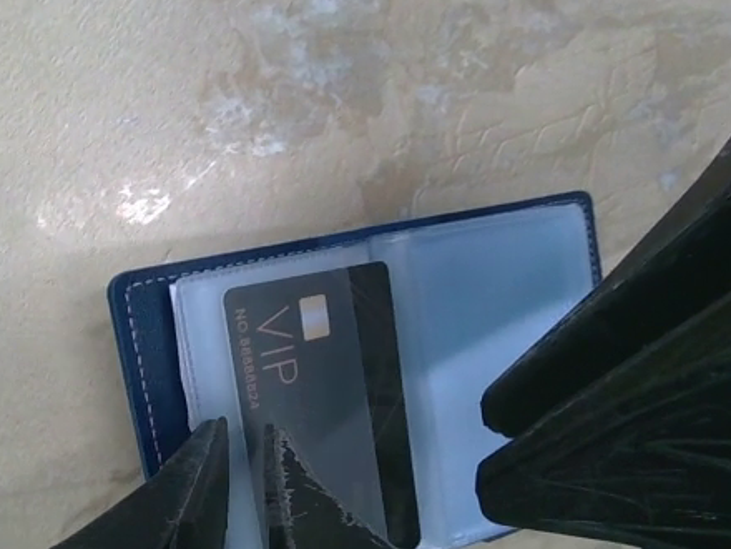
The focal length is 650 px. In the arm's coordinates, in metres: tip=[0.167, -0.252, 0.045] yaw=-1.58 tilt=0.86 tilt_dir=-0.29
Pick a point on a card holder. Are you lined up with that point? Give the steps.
Card holder: pixel (489, 276)
Spot straight below the gripper: (236, 433)
Offset right in the picture ≈ 0.079 m
Offset up in the picture ≈ 0.039 m
Picture right, in the arm's axes = (cos(yaw), sin(yaw)) = (cos(-1.58), sin(-1.58)) = (-0.009, -1.000)
Picture up, in the arm's axes = (-sin(yaw), cos(yaw)) = (1.000, -0.009)
Move = offset right × picture right + offset up × picture up = 0.079 × (-0.009, -1.000) + 0.039 × (1.000, -0.009) = (0.038, -0.079) m
Target = tip + move = (0.167, -0.252) + (0.038, -0.079) = (0.205, -0.331) m
Length of the move = √(0.038² + (-0.079)²) = 0.088 m
Lined up (within 0.02 m)? 0.088 ≥ 0.02, so no
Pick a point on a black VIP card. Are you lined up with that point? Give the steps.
Black VIP card: pixel (311, 338)
Spot straight below the gripper: (236, 433)
Offset right in the picture ≈ 0.021 m
Offset up in the picture ≈ 0.022 m
Picture right, in the arm's axes = (cos(yaw), sin(yaw)) = (cos(-1.58), sin(-1.58)) = (-0.009, -1.000)
Picture up, in the arm's axes = (-sin(yaw), cos(yaw)) = (1.000, -0.009)
Move = offset right × picture right + offset up × picture up = 0.021 × (-0.009, -1.000) + 0.022 × (1.000, -0.009) = (0.022, -0.021) m
Target = tip + move = (0.167, -0.252) + (0.022, -0.021) = (0.189, -0.273) m
Length of the move = √(0.022² + (-0.021)²) = 0.030 m
Lined up (within 0.02 m)? 0.030 ≥ 0.02, so no
